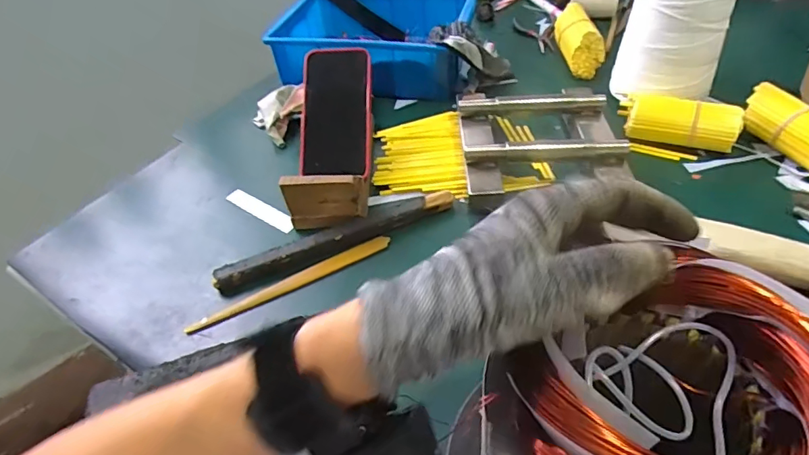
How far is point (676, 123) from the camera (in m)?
0.56
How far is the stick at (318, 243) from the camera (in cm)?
52.5
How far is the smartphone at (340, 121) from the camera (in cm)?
58.4
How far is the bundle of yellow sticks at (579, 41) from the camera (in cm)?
74.9
